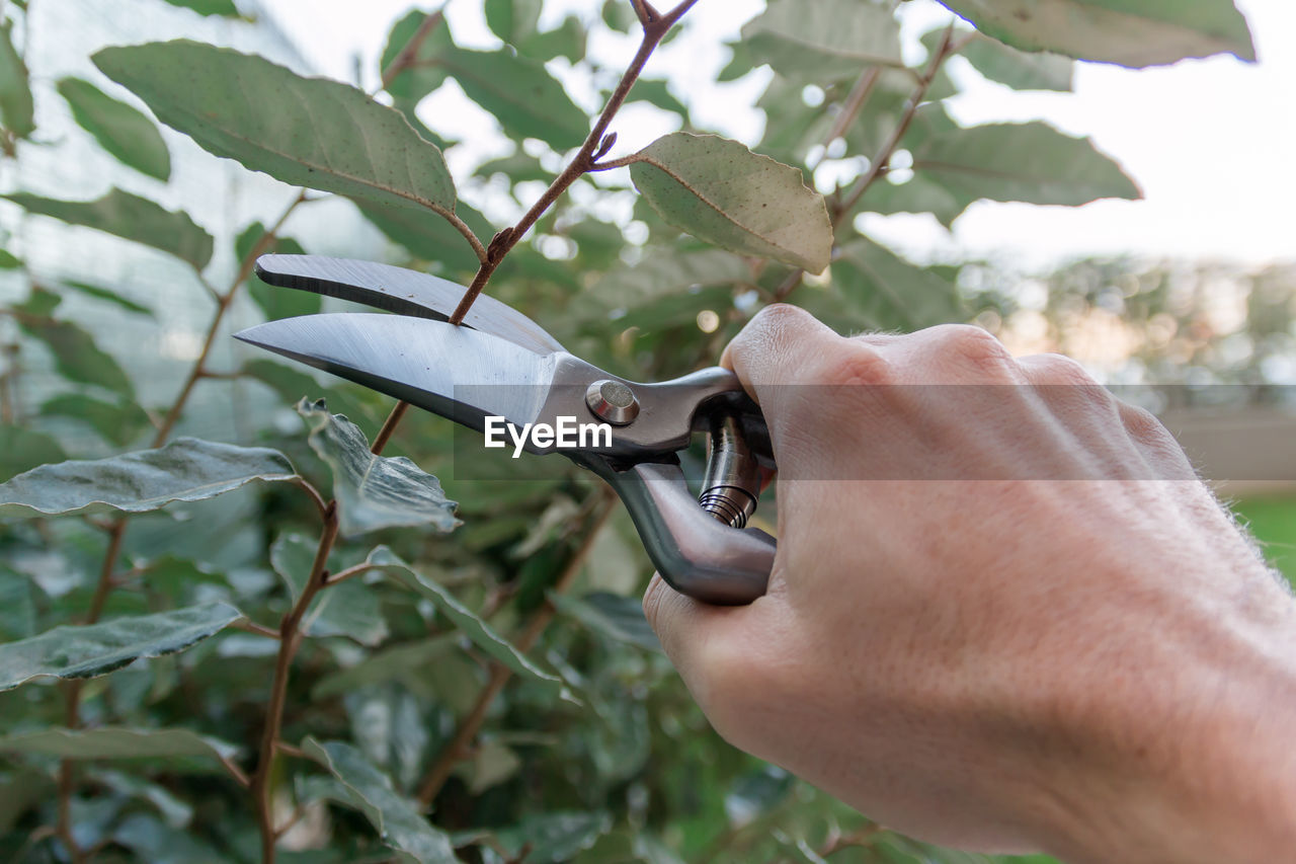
The width of the metal blade at (419,362) is 1.7 centimetres.
Along its longest axis, the metal blade at (419,362) measures 6.6 centimetres.
Of the olive leaf at (286,123) and the leaf stem at (280,683), the one with the larger depth is the leaf stem.
The pruning shears at (547,396) appears at a camera distance of 20.0 centimetres.
At its longest, the olive leaf at (286,123) measures roughly 7.2 centimetres.
The 3D distance between the leaf stem at (280,683) and the pruning shears at (547,396) comes to 9.5 centimetres.
